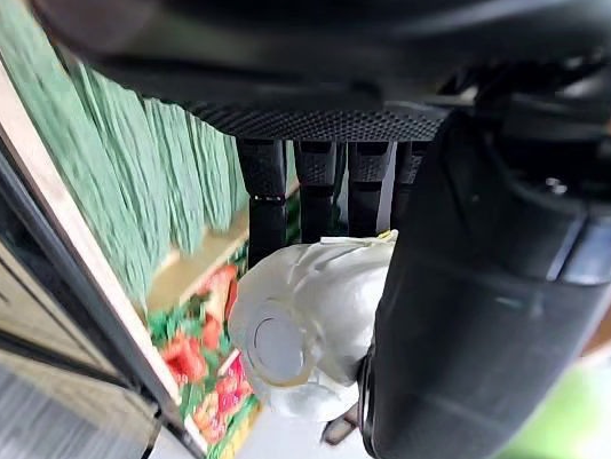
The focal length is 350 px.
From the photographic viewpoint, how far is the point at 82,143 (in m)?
0.28

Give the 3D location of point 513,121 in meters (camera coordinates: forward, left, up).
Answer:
(0.046, -0.029, 0.015)

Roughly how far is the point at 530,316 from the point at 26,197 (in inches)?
12.50

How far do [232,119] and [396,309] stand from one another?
63 millimetres

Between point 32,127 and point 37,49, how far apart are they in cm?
4.7

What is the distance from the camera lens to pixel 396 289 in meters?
0.06

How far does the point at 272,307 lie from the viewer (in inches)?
4.51

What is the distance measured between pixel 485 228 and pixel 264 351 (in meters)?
0.09

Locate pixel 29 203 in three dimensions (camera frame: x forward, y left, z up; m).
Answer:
(0.271, 0.195, 0.018)

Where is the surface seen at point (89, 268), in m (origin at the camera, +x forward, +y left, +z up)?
(0.330, 0.190, -0.035)

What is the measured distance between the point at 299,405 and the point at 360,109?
92 mm

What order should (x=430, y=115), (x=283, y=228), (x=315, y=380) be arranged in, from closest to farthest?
(x=430, y=115)
(x=315, y=380)
(x=283, y=228)

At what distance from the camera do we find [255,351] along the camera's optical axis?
0.384ft

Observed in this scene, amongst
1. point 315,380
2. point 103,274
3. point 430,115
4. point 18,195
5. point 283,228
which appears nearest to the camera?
point 430,115

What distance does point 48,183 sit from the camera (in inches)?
10.42

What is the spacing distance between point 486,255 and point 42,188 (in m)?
0.30

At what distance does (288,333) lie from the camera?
111 millimetres

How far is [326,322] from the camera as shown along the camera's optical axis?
0.347ft

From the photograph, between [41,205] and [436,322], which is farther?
[41,205]

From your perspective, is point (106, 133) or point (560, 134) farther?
point (106, 133)

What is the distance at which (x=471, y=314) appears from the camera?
48 mm

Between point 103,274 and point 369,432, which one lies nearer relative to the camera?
point 369,432

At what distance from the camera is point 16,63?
224mm
